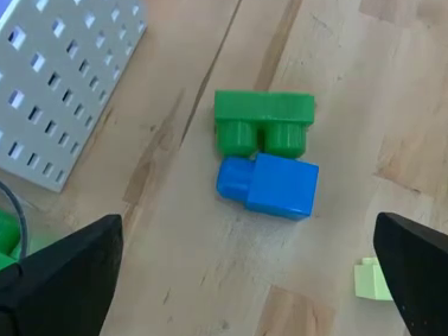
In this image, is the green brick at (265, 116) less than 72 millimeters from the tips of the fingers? no
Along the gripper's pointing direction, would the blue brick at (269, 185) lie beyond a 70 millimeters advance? yes
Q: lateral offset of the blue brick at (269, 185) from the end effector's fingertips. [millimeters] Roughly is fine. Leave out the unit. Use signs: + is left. -20
